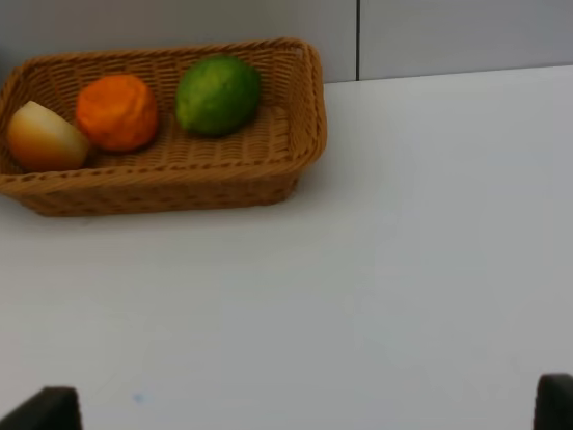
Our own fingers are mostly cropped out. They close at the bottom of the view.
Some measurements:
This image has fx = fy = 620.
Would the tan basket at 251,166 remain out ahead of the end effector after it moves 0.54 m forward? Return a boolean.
False
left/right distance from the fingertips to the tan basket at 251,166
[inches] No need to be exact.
Left by 1 in
